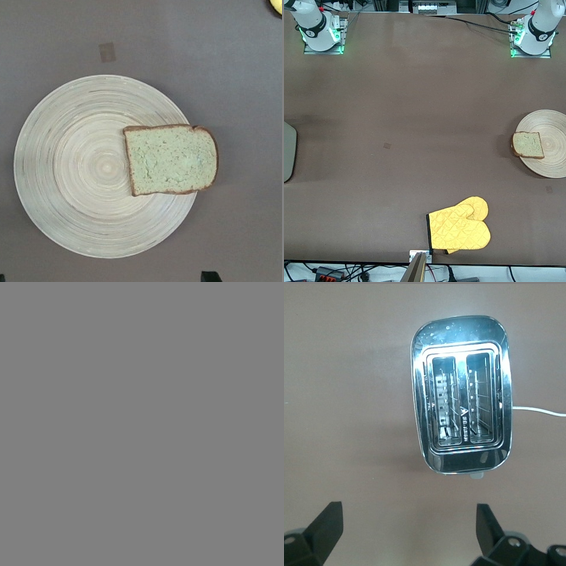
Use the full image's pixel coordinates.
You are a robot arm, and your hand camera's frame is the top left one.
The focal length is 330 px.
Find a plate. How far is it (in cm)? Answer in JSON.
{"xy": [77, 169], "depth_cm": 55.8}
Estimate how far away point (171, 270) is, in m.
0.600
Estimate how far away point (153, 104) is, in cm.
51.5
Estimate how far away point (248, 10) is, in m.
0.523
